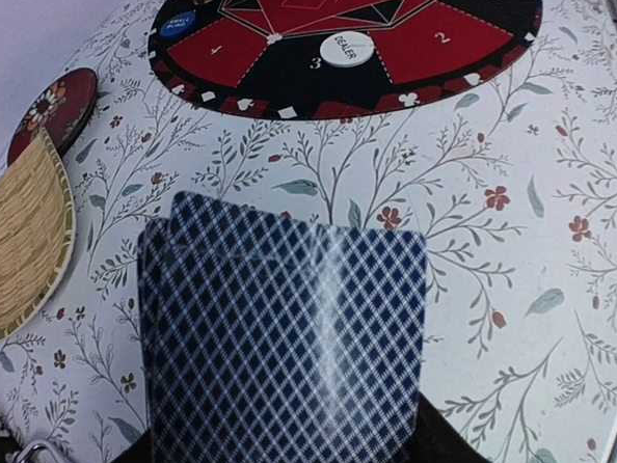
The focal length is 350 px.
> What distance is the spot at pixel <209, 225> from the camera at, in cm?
6.6cm
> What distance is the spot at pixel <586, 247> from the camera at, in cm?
18.0cm
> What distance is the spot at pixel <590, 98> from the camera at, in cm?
21.7cm
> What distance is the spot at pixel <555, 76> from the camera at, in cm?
23.1cm
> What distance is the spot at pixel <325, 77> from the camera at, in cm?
27.1cm
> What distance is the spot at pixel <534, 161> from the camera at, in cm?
20.9cm
